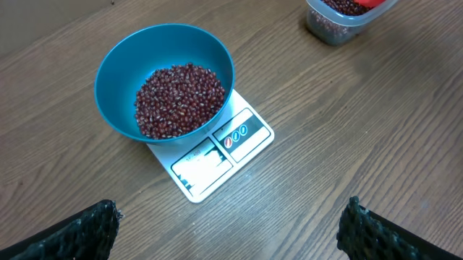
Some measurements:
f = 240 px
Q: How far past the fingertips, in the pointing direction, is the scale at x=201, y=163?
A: about 7.8 inches
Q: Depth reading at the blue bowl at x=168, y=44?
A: about 13.5 inches
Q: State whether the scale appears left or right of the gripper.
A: left
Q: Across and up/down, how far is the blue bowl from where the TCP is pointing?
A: 3.7 inches to the left, then 1.4 inches up
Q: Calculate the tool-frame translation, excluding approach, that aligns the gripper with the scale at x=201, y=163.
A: 1.7 inches to the left, then 4.3 inches down
